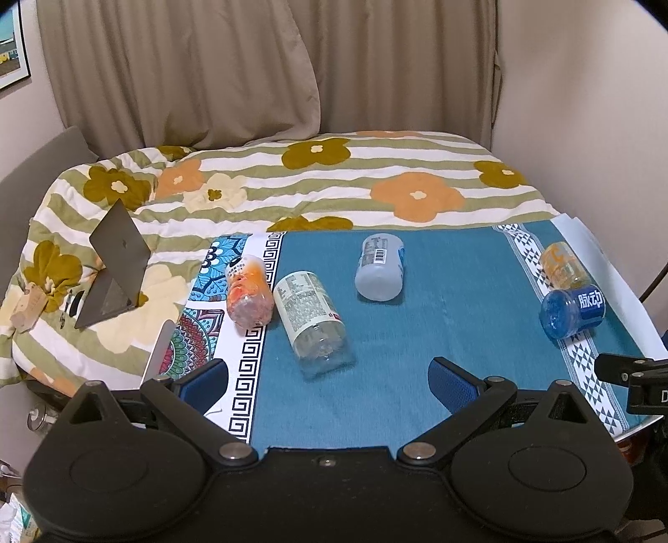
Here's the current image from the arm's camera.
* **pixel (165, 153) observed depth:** 1.33 metres
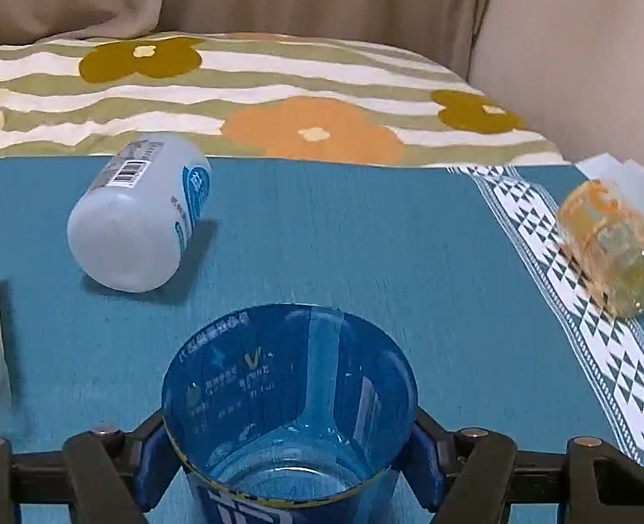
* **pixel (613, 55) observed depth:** 0.79 metres
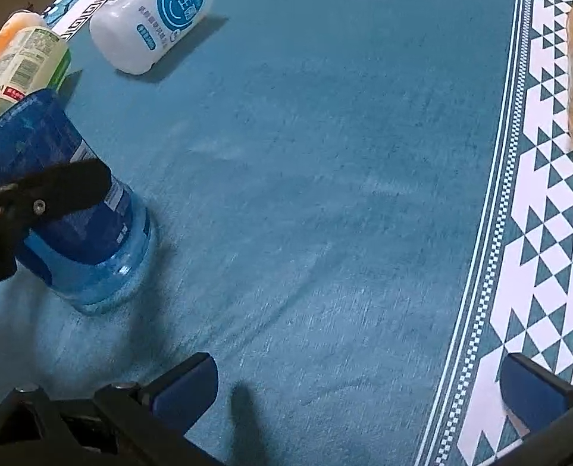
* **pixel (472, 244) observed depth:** 0.17 metres
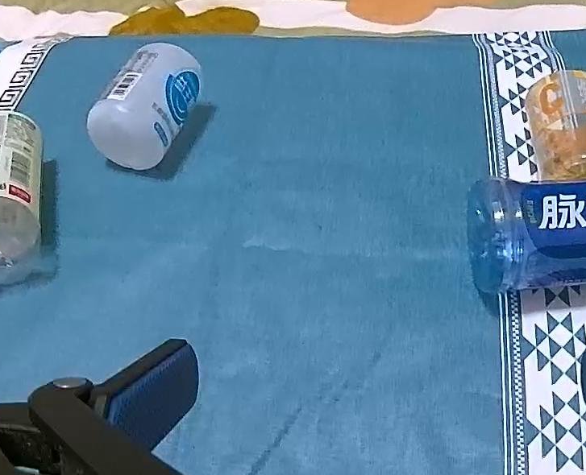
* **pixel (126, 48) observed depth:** 0.50 metres
